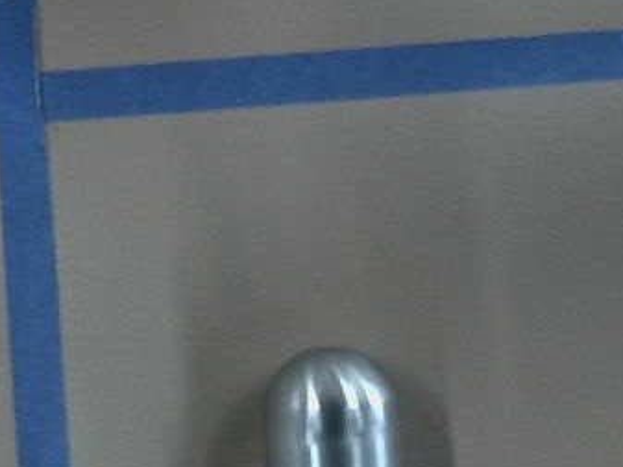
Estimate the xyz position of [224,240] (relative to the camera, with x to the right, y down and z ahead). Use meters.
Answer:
(-0.017, 0.001, 0.164)

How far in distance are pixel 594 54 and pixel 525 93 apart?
1.5cm

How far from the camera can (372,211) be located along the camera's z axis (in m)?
0.165

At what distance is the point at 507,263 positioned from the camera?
16.7 cm

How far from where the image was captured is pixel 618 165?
16.7 centimetres

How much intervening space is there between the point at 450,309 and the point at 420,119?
0.037 metres

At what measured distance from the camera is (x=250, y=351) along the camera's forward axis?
0.542ft

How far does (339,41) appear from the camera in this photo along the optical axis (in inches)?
6.43

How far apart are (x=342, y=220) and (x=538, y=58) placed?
0.161ft

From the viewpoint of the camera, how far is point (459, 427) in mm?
167

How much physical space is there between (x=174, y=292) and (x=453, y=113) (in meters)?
0.063

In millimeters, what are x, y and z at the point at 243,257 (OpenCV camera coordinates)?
(-13, 5, 164)

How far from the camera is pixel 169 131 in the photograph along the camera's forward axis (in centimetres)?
16.3

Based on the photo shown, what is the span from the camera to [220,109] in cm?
16.3

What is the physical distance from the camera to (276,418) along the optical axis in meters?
0.158

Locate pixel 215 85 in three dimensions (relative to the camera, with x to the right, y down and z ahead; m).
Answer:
(-0.018, -0.028, 0.163)

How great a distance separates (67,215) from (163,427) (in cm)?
4.4
